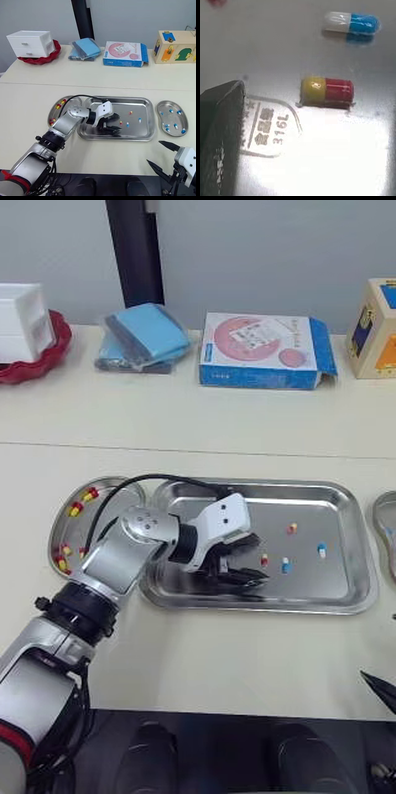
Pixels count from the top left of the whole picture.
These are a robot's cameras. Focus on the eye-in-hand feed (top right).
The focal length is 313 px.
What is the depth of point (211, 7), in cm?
12.2
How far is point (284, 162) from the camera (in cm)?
9.2
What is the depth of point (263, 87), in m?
0.104
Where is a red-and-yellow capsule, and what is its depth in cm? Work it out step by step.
Position in the image: (326, 89)
Opposite edges: (300, 90), (353, 95)
Apparent size = √((353 − 300)² + (95 − 90)²) = 53 px
True size ≈ 1.7 cm
Distance from the camera = focal length × true size / apparent size = 313 × 1.7 / 53 = 10.0 cm
